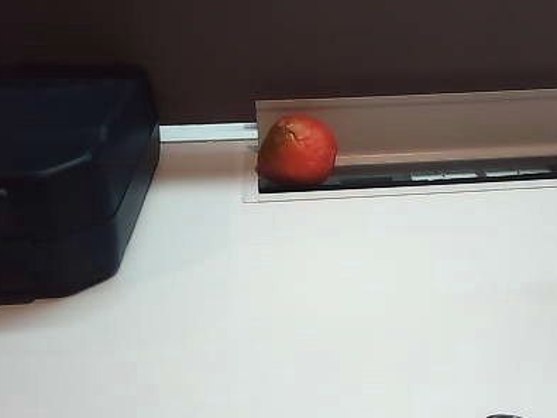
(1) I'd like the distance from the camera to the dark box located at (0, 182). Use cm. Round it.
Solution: Approximately 40 cm.
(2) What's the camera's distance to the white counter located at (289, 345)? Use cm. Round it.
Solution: The depth is 38 cm.
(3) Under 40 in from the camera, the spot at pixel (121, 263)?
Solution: yes
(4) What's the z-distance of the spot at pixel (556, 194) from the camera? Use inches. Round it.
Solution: Close to 21 in.
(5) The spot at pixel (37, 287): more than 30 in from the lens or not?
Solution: no
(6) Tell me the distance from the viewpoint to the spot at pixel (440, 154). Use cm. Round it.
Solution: It's 64 cm away.
